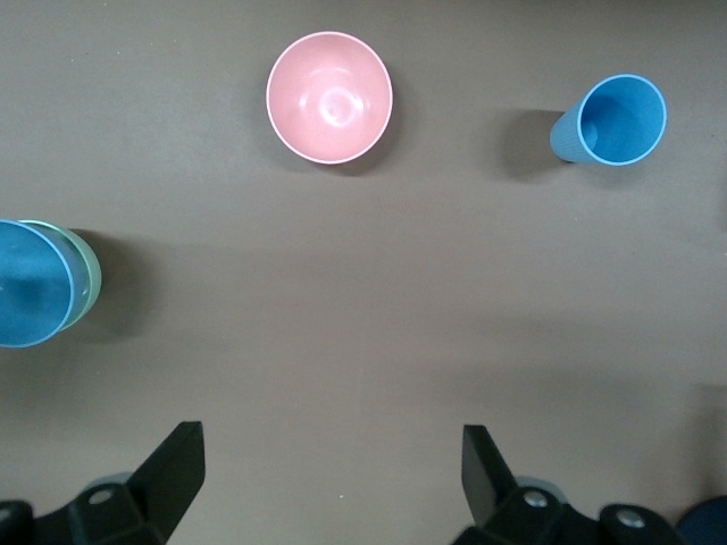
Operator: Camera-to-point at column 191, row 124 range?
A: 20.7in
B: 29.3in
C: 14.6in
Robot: A: 20.7in
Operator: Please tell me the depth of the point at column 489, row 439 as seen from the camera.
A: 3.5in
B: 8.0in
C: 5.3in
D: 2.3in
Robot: C: 5.3in
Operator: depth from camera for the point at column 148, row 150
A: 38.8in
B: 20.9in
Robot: B: 20.9in
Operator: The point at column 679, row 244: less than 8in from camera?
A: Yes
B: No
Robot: B: No
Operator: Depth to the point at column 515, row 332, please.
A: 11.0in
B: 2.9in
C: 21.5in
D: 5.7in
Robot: C: 21.5in
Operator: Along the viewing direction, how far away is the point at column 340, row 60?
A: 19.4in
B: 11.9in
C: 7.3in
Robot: A: 19.4in
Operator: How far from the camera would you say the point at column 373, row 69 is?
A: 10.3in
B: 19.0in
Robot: B: 19.0in
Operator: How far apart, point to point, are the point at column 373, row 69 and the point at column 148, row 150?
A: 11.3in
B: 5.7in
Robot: A: 11.3in
